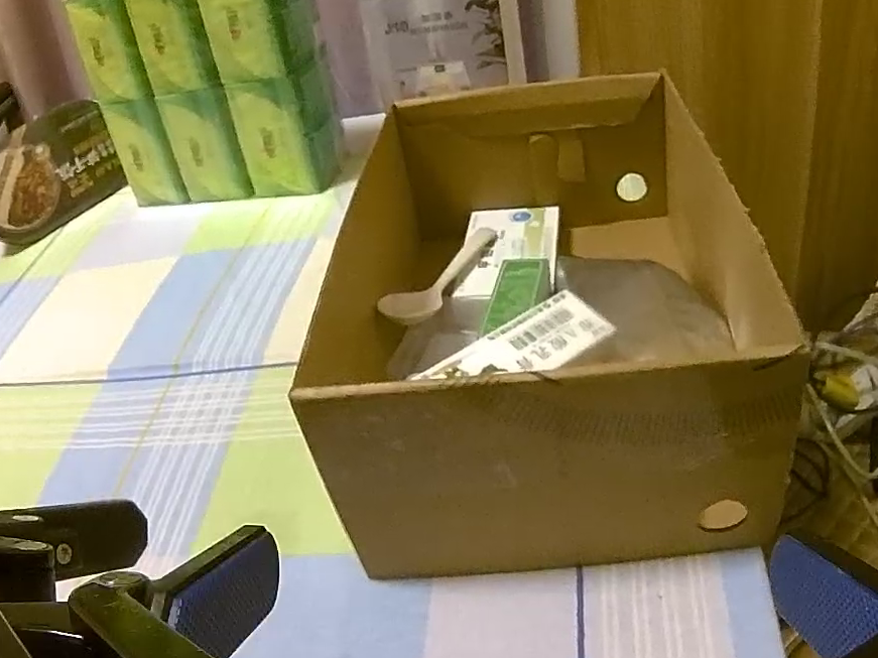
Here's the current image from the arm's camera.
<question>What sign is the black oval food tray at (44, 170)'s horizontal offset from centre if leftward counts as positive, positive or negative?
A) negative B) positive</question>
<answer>B) positive</answer>
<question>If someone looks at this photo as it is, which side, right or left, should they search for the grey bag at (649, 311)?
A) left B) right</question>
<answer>B) right</answer>
